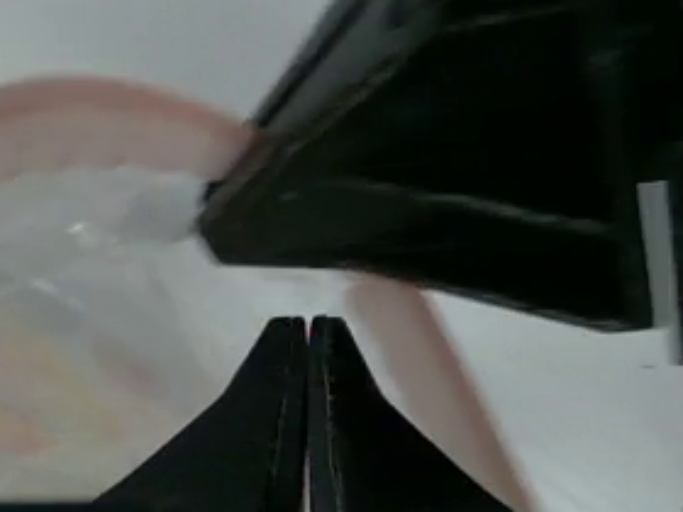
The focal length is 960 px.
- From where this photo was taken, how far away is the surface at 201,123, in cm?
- 37.8 cm
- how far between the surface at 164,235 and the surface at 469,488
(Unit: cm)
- 29.3 cm
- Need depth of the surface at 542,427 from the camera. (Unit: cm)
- 38.2 cm
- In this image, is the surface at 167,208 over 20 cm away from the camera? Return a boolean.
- true
